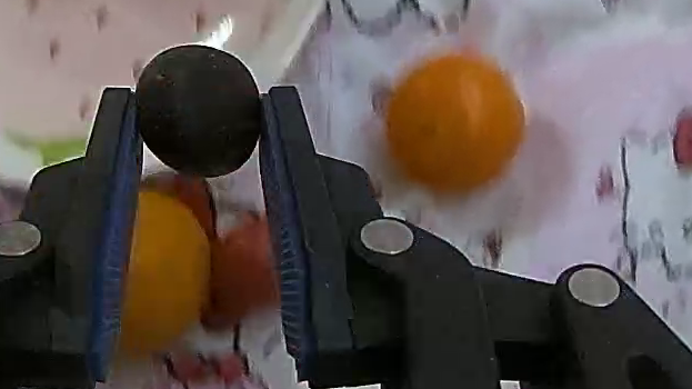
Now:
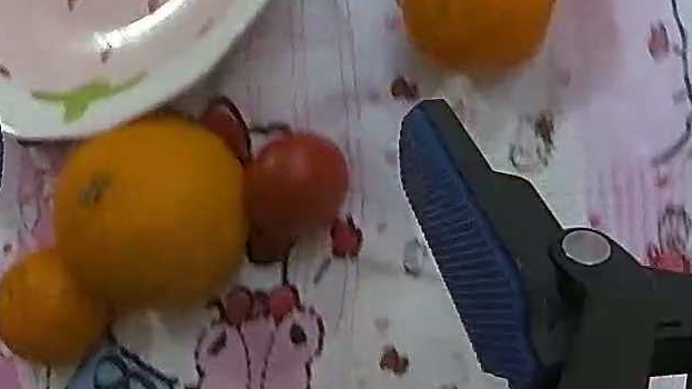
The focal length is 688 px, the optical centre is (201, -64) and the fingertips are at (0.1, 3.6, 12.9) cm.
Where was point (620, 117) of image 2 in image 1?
[561, 245]
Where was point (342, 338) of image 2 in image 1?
out of view
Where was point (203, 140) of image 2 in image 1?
[172, 210]
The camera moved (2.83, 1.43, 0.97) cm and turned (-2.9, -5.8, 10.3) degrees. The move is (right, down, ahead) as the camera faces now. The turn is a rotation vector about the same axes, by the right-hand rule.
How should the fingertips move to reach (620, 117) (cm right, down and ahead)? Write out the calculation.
In image 1: (561, 245)
Lens distortion: too large to triangulate
Depth by eye ~ 14.7 cm
Right of the camera ~ 10.7 cm
Down from the camera ~ 4.6 cm
Offset = (right, down, depth) - fingertips = (10.7, 4.6, 14.7) - (0.1, 3.6, 12.9) = (10.6, 1.0, 1.8) cm
Would the fingertips close on that exact spot? no
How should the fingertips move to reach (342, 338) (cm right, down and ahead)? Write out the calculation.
In image 1: out of view, so can't triangulate
Depth by eye ~ 16.6 cm
Right of the camera ~ 4.0 cm
Down from the camera ~ 11.3 cm
Offset = (right, down, depth) - fingertips = (4.0, 11.3, 16.6) - (0.1, 3.6, 12.9) = (3.9, 7.7, 3.7) cm
Would the fingertips close on that exact spot? no
